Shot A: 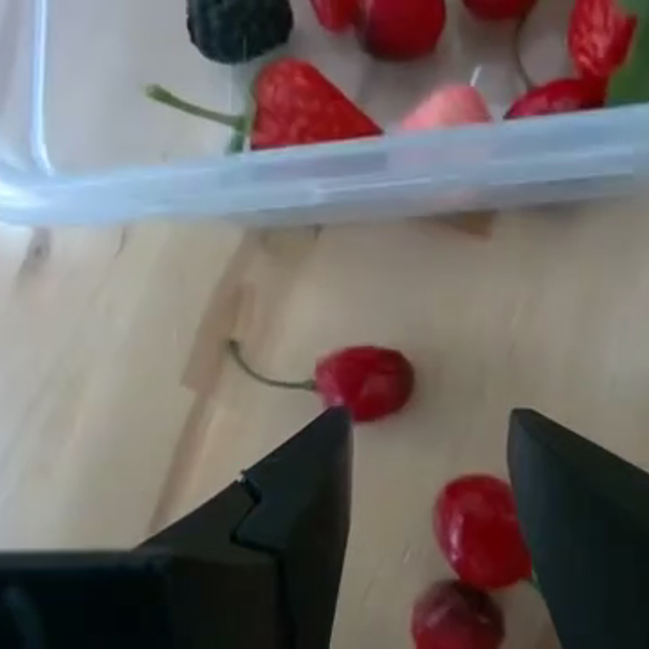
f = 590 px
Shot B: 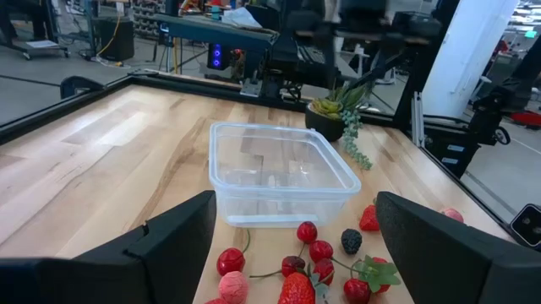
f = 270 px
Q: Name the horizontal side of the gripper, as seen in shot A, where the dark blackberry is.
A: Left
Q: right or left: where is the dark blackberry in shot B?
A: Right
